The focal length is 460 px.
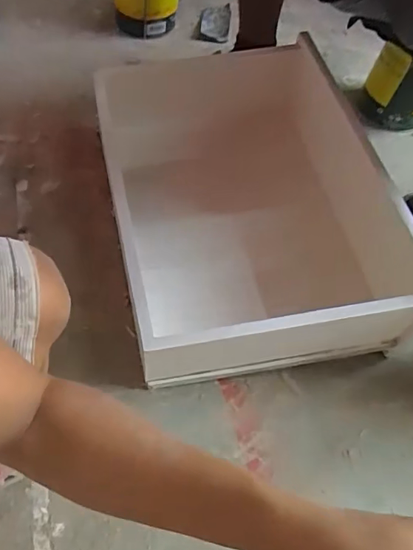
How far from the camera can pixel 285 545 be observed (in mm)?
265

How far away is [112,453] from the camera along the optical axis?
304 mm

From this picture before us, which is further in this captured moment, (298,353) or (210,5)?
(210,5)

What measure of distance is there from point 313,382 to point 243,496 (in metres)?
0.518

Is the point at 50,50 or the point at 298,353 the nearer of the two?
the point at 298,353

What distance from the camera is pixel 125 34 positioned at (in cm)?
121.2

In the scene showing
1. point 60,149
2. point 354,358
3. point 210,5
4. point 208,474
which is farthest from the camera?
point 210,5

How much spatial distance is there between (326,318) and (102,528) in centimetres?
41.6

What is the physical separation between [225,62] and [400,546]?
0.852 m

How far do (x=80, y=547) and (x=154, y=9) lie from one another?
116.5cm

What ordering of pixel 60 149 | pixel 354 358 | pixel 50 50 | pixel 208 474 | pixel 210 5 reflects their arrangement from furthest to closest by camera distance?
1. pixel 210 5
2. pixel 50 50
3. pixel 60 149
4. pixel 354 358
5. pixel 208 474

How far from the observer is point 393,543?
25.6cm

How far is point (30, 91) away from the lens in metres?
1.011

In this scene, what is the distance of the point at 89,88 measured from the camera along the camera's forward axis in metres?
1.016

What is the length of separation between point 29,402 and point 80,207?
61.2 cm

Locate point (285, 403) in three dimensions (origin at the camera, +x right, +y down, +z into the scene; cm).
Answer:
(11.7, 20.9, 74.8)

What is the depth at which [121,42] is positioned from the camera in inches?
48.29

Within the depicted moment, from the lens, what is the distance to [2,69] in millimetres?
1035

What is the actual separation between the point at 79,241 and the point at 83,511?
46.4cm

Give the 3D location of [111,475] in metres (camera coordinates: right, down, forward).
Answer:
(-0.069, 0.141, 0.303)

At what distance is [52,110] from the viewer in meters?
0.989

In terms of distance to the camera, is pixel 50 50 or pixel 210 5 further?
pixel 210 5

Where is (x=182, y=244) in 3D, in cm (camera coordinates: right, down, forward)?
(-5.5, -5.1, 83.4)
